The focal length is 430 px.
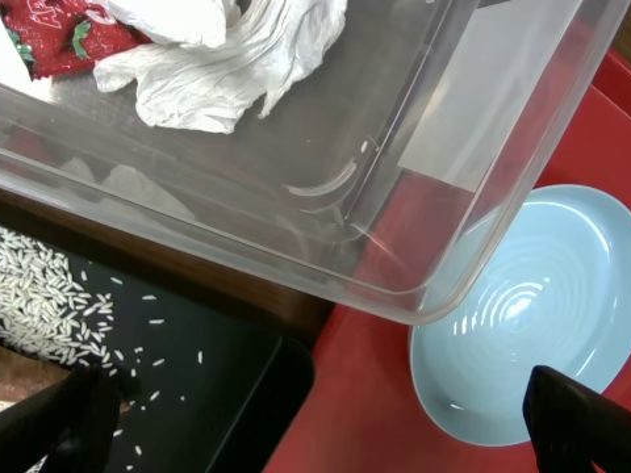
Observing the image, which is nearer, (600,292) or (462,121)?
(462,121)

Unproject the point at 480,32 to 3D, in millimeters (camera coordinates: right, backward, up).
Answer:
(80, -204, 99)

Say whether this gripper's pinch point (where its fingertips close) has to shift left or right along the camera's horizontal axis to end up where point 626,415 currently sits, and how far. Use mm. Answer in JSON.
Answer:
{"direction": "right", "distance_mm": 50}

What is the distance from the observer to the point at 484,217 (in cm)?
14.5

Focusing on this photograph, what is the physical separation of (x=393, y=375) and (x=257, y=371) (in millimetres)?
91

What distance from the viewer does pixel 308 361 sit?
0.824ft

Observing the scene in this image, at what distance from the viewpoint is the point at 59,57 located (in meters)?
0.178

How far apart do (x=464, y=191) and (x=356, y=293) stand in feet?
0.183

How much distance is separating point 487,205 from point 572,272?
19.3 cm

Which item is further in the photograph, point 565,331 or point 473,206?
point 565,331

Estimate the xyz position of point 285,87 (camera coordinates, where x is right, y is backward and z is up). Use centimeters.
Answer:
(-1.4, -20.6, 7.2)

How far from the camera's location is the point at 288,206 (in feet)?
0.753

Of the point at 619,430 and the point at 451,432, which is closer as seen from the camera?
the point at 619,430

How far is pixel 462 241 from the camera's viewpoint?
14.9cm

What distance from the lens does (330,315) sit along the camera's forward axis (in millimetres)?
258

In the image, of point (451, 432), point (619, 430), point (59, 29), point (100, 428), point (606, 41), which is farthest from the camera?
point (451, 432)

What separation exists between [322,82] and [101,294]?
0.157 meters

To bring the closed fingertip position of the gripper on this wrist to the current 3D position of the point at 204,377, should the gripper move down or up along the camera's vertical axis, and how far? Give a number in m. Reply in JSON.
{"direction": "down", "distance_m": 0.048}

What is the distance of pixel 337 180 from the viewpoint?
9.15 inches

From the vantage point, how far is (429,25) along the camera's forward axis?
0.732 feet

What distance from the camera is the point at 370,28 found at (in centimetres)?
21.6

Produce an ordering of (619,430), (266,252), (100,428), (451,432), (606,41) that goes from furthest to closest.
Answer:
(451,432)
(266,252)
(606,41)
(100,428)
(619,430)

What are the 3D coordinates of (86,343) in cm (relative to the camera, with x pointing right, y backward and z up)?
(-12.0, -22.4, -5.6)

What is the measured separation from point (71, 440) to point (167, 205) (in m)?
0.146

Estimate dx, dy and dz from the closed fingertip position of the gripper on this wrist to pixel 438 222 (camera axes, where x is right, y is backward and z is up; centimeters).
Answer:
(4.7, -7.0, 3.9)

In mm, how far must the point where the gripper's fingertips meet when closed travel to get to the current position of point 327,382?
183

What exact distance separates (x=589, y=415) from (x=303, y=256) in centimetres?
17.4
